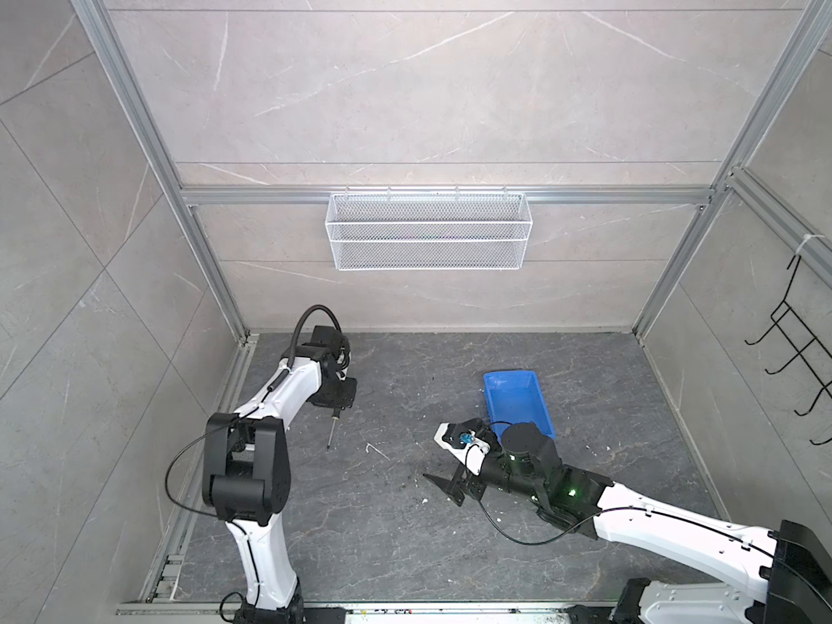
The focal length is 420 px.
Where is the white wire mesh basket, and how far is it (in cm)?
(456, 237), 90.1 cm
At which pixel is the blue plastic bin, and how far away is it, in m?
(517, 397), 1.076 m
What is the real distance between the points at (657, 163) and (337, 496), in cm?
100.4
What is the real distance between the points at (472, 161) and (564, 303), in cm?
50.3
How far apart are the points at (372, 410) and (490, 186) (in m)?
0.60
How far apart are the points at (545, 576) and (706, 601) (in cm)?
32.9
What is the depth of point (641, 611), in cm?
62.9
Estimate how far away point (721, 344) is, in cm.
96.9
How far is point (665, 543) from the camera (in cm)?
49.7
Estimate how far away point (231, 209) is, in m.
0.98
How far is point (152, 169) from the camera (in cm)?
86.9
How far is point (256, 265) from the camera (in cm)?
109.7
